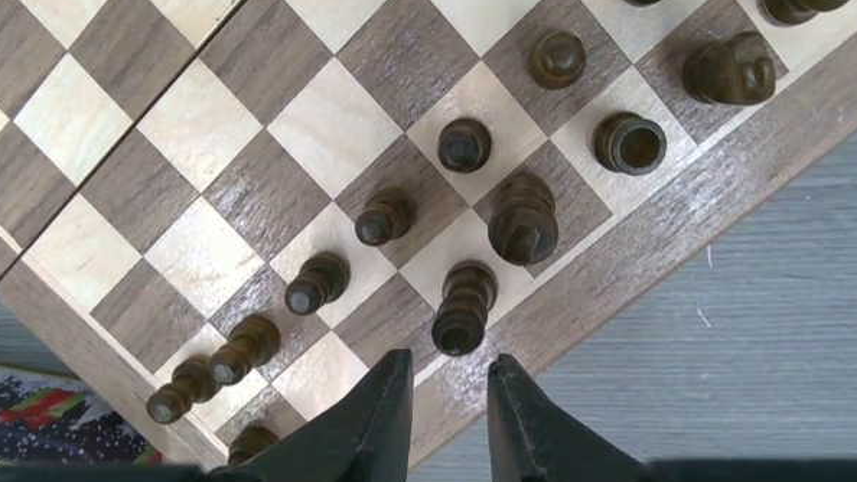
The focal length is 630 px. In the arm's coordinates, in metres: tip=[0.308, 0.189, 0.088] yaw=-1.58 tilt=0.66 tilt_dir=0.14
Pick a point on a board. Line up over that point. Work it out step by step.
Board: pixel (186, 95)
Spot straight below the gripper: (448, 359)
Offset right in the image ≈ -0.085 m
Offset up in the image ≈ 0.067 m
Image right, in the arm's axes = (cos(yaw), sin(yaw)) = (cos(-1.58), sin(-1.58)) = (-0.009, -1.000)
Image up, in the arm's axes = (-sin(yaw), cos(yaw)) = (1.000, -0.009)
Move = offset right · image right + offset up · image up = -0.085 · (-0.009, -1.000) + 0.067 · (1.000, -0.009) = (0.068, 0.084) m
Target = tip + move = (0.308, 0.189) + (0.068, 0.084) = (0.376, 0.273) m
Length of the move = √(0.068² + 0.084²) = 0.108 m
Lined up before the move (within 0.02 m)? 0.108 ≥ 0.02, so no
